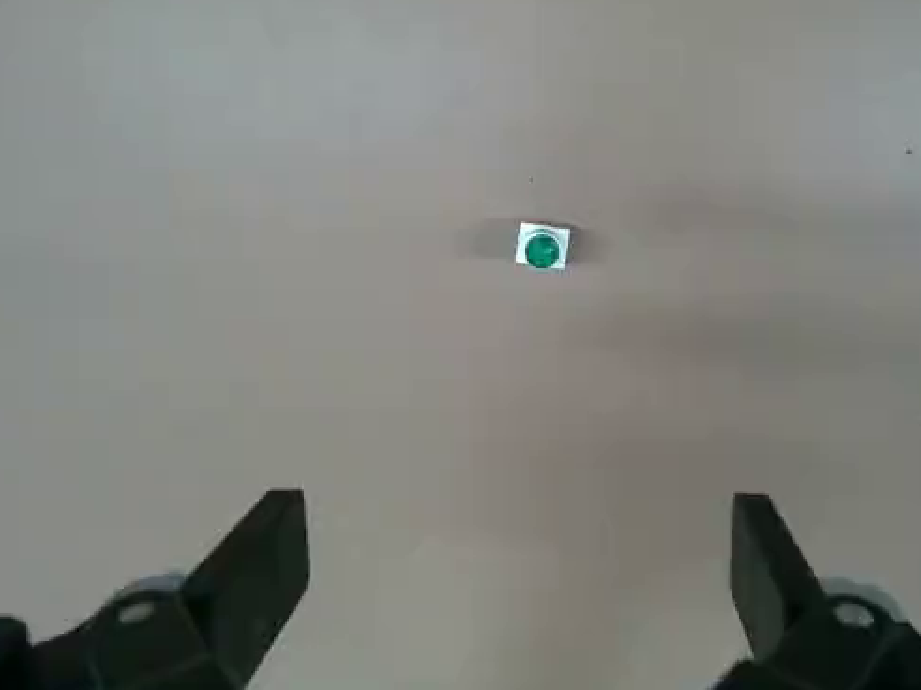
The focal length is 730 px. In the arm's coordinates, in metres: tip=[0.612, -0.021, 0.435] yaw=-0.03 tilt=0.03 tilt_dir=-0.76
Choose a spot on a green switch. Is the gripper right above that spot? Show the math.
Green switch: at (543, 246)
Where the gripper would land: (545, 265)
Error right in the image ≈ -0.001 m
Error up in the image ≈ 0.012 m
Image right, in the arm's axes = (cos(yaw), sin(yaw)) = (cos(-0.03), sin(-0.03)) = (1.000, -0.030)
Image up, in the arm's axes = (-sin(yaw), cos(yaw)) = (0.030, 1.000)
Move = error right × image right + error up × image up = -0.001 × (1.000, -0.030) + 0.012 × (0.030, 1.000) = (-0.001, 0.012) m
New position = tip + move = (0.612, -0.021) + (-0.001, 0.012) = (0.611, -0.009) m
Distance to move = √((-0.001)² + 0.012²) = 0.012 m
Lined up (within 0.02 m)? 0.012 < 0.02, so yes
